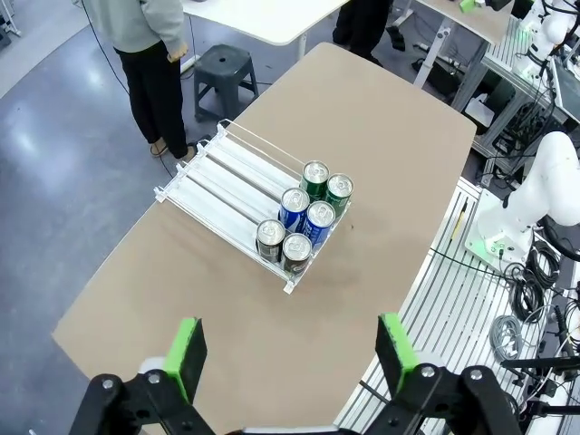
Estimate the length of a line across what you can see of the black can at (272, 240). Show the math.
True size ≈ 4.5 cm
Edges: (257, 238), (282, 242)
Size in the image = √((282 − 257)² + (242 − 238)²) = 25 px
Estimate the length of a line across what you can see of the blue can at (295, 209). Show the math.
True size ≈ 4.7 cm
Edges: (280, 206), (306, 212)
Size in the image = √((306 − 280)² + (212 − 206)²) = 27 px
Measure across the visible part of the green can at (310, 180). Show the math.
True size ≈ 4.8 cm
Edges: (302, 179), (326, 184)
Size in the image = √((326 − 302)² + (184 − 179)²) = 25 px
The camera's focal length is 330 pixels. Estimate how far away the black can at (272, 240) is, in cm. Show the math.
Distance from the camera = focal length × true size / size in the image = 330 × 4.5 / 25 = 59.4 cm
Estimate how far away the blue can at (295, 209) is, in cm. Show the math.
Distance from the camera = focal length × true size / size in the image = 330 × 4.7 / 27 = 57.4 cm
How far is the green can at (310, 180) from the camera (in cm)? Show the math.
Distance from the camera = focal length × true size / size in the image = 330 × 4.8 / 25 = 63.4 cm
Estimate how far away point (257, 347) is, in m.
0.613
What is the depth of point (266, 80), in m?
2.168
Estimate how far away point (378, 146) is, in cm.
83.5
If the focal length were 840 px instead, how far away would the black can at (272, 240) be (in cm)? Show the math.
Distance from the camera = focal length × true size / size in the image = 840 × 4.5 / 25 = 151.2 cm
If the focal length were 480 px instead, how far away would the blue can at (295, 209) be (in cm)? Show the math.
Distance from the camera = focal length × true size / size in the image = 480 × 4.7 / 27 = 83.6 cm
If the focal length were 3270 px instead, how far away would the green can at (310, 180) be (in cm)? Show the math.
Distance from the camera = focal length × true size / size in the image = 3270 × 4.8 / 25 = 627.8 cm
